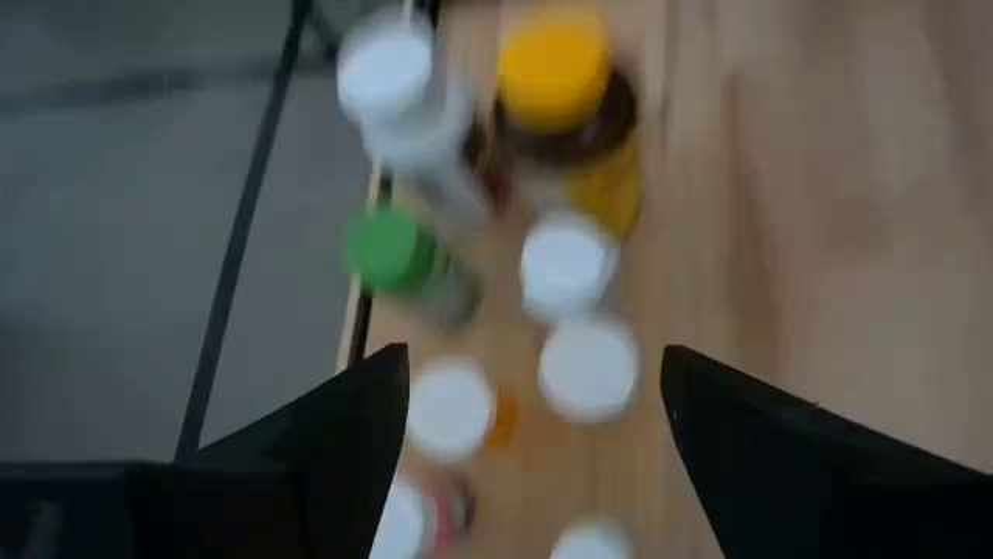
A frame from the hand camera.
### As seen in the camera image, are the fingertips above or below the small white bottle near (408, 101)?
below

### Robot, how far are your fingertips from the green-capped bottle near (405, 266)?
14.6 centimetres

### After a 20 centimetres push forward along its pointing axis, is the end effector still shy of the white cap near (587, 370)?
no

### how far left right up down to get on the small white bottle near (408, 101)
left: 5.4 centimetres / up: 5.6 centimetres

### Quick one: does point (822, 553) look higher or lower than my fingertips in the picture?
lower

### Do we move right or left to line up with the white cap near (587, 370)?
right

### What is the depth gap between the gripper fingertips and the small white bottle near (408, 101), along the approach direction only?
15.5 centimetres

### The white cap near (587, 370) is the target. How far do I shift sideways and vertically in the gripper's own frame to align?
right: 2.9 centimetres / down: 5.9 centimetres

